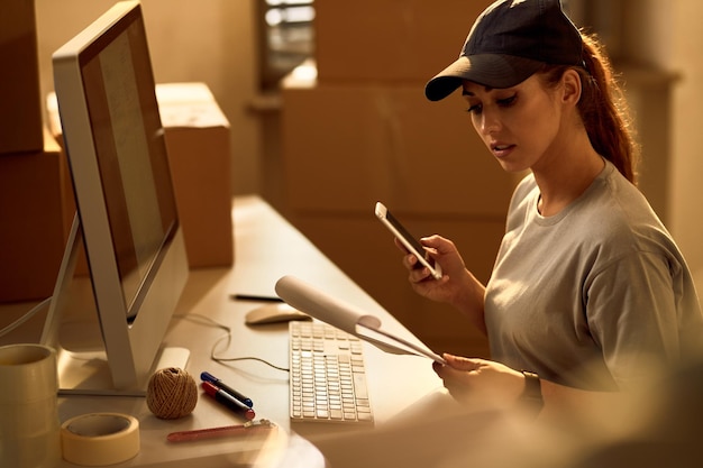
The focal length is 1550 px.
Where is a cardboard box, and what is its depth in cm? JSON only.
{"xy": [386, 152], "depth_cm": 353.1}
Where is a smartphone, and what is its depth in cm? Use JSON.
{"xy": [407, 239], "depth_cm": 233.2}
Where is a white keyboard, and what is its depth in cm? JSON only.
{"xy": [327, 375], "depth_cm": 221.0}
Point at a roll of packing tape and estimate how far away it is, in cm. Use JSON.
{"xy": [100, 439], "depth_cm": 195.3}
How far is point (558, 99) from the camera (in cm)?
221.4
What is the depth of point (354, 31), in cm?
347.2
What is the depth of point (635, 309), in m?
2.04
